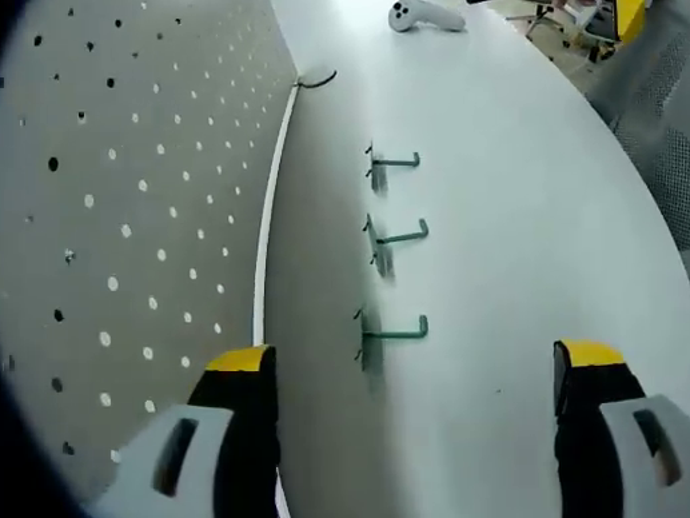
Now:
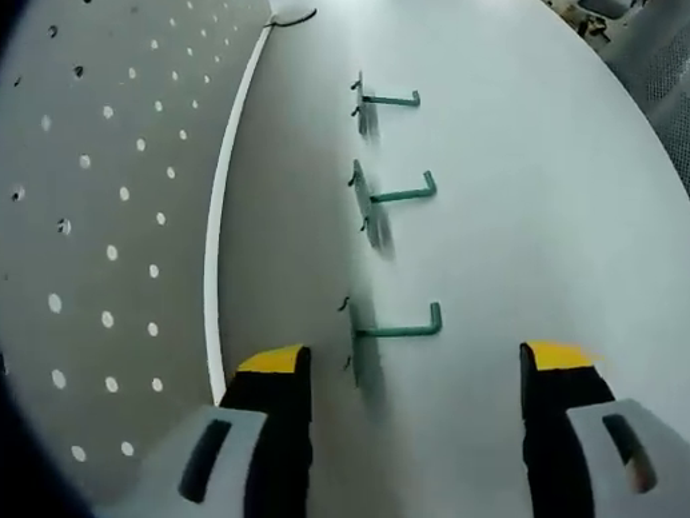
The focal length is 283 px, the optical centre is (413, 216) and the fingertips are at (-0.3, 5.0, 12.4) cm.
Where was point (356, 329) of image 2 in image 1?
[364, 332]
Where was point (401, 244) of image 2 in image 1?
[400, 273]
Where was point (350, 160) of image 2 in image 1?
[364, 213]
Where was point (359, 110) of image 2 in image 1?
[371, 172]
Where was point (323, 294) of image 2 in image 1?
[342, 308]
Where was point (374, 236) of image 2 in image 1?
[381, 267]
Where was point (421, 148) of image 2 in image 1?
[420, 201]
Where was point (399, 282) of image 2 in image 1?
[399, 300]
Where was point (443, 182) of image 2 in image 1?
[436, 226]
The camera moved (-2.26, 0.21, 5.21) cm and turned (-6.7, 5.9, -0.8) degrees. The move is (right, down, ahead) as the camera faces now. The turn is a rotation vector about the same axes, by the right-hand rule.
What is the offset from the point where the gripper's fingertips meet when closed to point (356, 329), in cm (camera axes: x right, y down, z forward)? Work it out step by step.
In image 1: (364, 332)
Lens distortion: too large to triangulate
Depth by eye ≈ 12.4 cm
Right of the camera ≈ -2.7 cm
Down from the camera ≈ 5.3 cm
Offset = (right, down, depth) − fingertips = (-2.7, 5.3, 12.4) − (-0.3, 5.0, 12.4) = (-2.4, 0.3, 0.0) cm
Between the fingers? maybe
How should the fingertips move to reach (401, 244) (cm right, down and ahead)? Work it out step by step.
In image 1: (400, 273)
Lens distortion: small
Without the rotation = (400, 273) rotated by (6.7, -5.9, 0.8) degrees = (370, 239)
Disparity in x = 370 − 401 = -31 px
Pixels from centre = 370 − 413 = -43 px
Depth = (focal length × move right − pixels from centre × move ahead) / disparity = (283 × (-2.26) − (-43) × 5.21) / (-31) = (-639.58 − (-224.03)) / (-31) = -415.55 / (-31) = 13.4 cm
Right of the camera = (x − centre x) × depth / focal length = (401 − 413) × 13.4 / 283 = -0.6 cm
Down from the camera = (y − centre y) × depth / focal length = (244 − 216) × 13.4 / 283 = 1.3 cm
Offset = (right, down, depth) − fingertips = (-0.6, 1.3, 13.4) − (-0.3, 5.0, 12.4) = (-0.3, -3.7, 1.0) cm
Between the fingers? no
